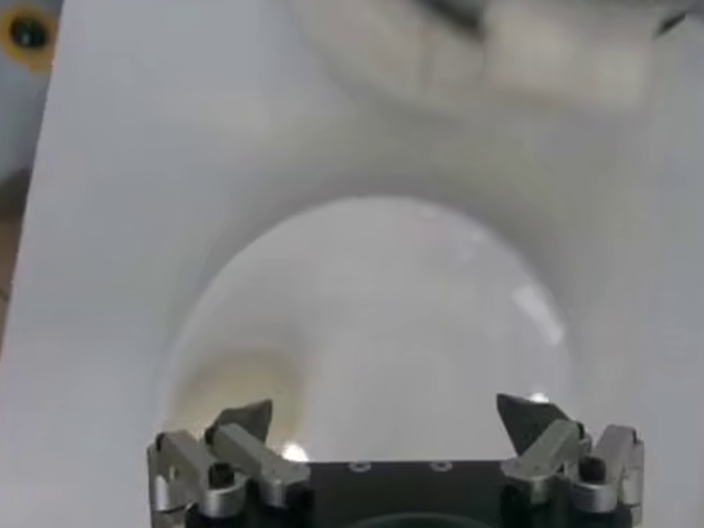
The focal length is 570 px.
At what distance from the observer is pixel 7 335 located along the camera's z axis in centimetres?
36.9

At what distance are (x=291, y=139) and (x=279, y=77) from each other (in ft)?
0.15

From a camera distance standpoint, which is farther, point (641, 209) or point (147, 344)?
point (641, 209)

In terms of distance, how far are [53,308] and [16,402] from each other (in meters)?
0.07

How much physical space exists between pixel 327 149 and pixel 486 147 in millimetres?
129

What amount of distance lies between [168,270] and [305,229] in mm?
99

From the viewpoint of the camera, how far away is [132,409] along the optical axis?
15.18 inches

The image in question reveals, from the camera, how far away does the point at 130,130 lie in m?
0.39

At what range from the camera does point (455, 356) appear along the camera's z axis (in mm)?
436

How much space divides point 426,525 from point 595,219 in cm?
39.9

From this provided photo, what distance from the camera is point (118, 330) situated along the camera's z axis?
1.259ft

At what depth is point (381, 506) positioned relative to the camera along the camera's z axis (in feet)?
0.48

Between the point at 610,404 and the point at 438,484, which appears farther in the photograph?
the point at 610,404

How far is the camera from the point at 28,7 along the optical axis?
83.0 centimetres

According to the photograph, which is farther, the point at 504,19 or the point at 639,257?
the point at 639,257

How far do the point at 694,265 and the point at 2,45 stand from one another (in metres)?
0.93

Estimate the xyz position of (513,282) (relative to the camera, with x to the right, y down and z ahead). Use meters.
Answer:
(0.124, 0.015, 0.429)

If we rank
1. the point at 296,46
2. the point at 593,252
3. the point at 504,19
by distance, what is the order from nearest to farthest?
1. the point at 504,19
2. the point at 296,46
3. the point at 593,252

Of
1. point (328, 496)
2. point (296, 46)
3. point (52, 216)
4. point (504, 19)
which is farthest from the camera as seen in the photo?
point (296, 46)

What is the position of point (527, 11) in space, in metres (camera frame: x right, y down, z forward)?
(0.074, -0.106, 0.237)

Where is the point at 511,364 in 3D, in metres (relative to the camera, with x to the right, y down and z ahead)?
(0.127, 0.080, 0.442)

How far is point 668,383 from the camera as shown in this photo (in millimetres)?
490

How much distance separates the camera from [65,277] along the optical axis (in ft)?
1.23
